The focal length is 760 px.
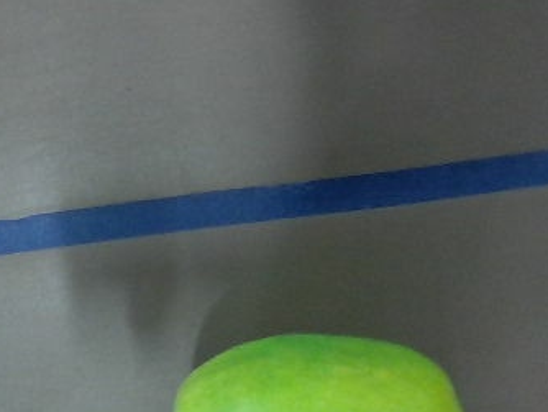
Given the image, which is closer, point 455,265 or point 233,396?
point 233,396

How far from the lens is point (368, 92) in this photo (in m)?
0.209

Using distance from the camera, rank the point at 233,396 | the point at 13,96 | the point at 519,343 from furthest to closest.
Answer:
the point at 519,343 → the point at 13,96 → the point at 233,396

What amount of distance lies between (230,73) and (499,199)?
8.2 centimetres

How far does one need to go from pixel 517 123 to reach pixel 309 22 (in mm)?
64

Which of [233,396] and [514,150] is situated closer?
[233,396]

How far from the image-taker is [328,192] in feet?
0.695

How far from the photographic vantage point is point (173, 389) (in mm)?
218

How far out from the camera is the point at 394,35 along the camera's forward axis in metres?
0.207

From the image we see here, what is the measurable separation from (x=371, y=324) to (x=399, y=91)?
6.6cm

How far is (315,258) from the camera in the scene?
21.5cm

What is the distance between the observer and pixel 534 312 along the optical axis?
222mm

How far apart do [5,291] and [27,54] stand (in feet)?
0.217

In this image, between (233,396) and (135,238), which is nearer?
(233,396)

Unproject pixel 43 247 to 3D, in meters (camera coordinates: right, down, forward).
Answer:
(-0.065, 0.011, 0.209)

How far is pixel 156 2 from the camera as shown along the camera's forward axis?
201 mm

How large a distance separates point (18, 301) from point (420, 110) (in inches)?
4.88

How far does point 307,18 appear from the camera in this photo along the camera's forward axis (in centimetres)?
20.5

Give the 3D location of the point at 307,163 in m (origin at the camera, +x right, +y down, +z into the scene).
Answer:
(0.009, -0.012, 0.211)

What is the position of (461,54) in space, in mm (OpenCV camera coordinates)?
(50, -41, 209)

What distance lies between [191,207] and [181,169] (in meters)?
0.011

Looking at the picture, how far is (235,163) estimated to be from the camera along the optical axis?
20.9 centimetres

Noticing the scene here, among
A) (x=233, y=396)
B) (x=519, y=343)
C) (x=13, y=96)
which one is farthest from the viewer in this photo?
(x=519, y=343)
